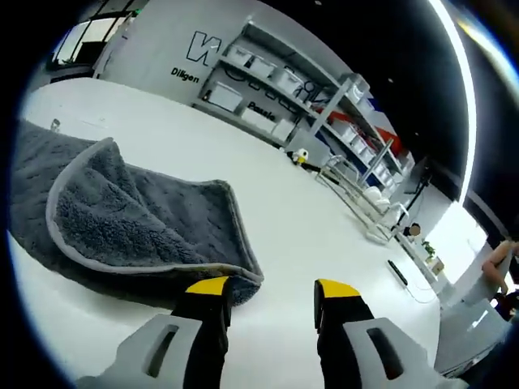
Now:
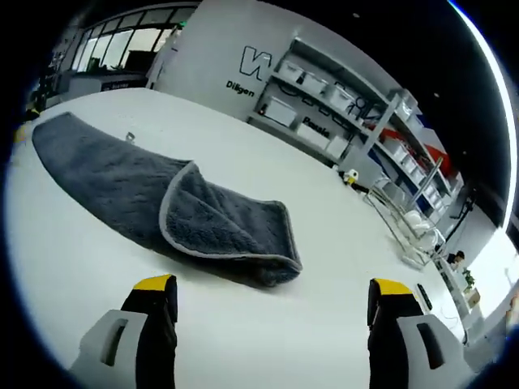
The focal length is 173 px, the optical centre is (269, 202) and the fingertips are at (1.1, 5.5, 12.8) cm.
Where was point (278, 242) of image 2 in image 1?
[224, 237]
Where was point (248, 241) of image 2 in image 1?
[178, 245]
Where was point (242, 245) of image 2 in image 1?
[169, 253]
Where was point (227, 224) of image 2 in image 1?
[146, 218]
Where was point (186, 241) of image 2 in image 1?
[81, 240]
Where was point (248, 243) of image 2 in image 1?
[178, 249]
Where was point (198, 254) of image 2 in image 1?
[98, 267]
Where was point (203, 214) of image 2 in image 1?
[113, 201]
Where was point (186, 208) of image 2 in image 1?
[89, 189]
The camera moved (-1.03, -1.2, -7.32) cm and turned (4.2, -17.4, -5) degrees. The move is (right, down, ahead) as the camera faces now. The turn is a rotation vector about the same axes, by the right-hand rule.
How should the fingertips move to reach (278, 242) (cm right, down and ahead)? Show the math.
Same point in image 1: (224, 237)
Lens distortion: small
With the camera's turn undone = (224, 237) rotated by (-4.2, 17.4, 5) degrees = (274, 247)
Shift in y = 247 − 242 = 5 px, too small to triangulate
Estimated depth ≈ 24.9 cm
Right of the camera ≈ 1.3 cm
Down from the camera ≈ 6.0 cm
Offset = (right, down, depth) − fingertips = (1.3, 6.0, 24.9) − (1.1, 5.5, 12.8) = (0.2, 0.5, 12.1) cm
Is that point where the fingertips would close? no
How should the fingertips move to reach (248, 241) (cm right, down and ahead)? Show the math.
Same point in image 1: (178, 245)
Lens distortion: too large to triangulate
Estimated depth ≈ 18.6 cm
Right of the camera = (x − centre x) × depth ÷ focal length = (248 − 269) × 18.6 ÷ 173 = -2.3 cm
Down from the camera = (y − centre y) × depth ÷ focal length = (241 − 202) × 18.6 ÷ 173 = 4.2 cm
Offset = (right, down, depth) − fingertips = (-2.3, 4.2, 18.6) − (1.1, 5.5, 12.8) = (-3.4, -1.3, 5.8) cm
Is that point where the fingertips would close? no
